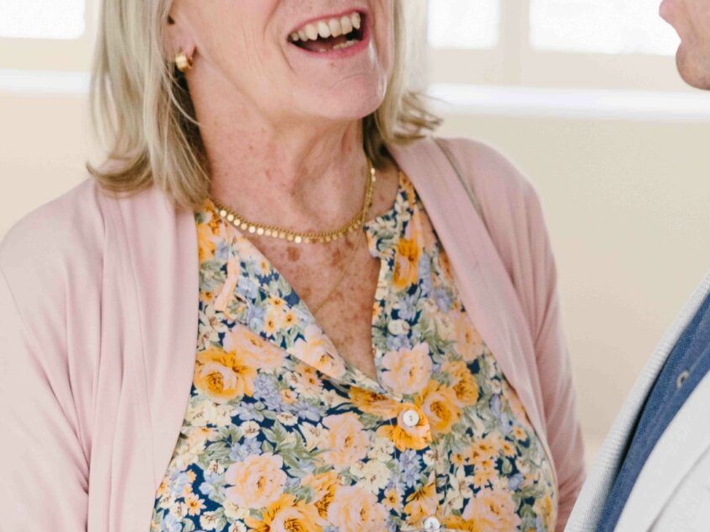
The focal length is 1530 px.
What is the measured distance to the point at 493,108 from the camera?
4.82 meters

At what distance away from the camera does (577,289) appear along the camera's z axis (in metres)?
4.81

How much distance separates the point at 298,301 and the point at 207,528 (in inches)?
11.2

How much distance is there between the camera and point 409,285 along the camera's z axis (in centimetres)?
187

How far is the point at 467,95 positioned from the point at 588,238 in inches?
25.4

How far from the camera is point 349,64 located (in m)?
1.81

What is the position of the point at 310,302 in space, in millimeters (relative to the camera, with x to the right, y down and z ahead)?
(-52, 43, 1821)

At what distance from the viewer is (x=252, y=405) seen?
171 cm

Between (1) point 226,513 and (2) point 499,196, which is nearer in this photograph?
(1) point 226,513

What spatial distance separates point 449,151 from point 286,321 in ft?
1.43

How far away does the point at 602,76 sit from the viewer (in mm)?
5055

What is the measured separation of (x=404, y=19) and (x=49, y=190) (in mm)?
3369

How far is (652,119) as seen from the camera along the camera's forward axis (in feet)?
15.2

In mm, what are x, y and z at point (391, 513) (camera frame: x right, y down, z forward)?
(41, 273, 1703)

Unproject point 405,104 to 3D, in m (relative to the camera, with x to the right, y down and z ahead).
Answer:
(0.07, -0.22, 2.11)

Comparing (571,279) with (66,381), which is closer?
(66,381)

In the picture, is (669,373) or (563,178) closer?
(669,373)

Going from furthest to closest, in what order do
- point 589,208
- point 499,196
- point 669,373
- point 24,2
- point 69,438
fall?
1. point 24,2
2. point 589,208
3. point 499,196
4. point 69,438
5. point 669,373

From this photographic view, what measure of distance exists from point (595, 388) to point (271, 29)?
10.5 feet

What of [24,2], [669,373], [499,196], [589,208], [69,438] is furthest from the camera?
[24,2]

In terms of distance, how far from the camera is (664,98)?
4.98 m

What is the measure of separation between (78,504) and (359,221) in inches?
19.9

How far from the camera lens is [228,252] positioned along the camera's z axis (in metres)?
1.82
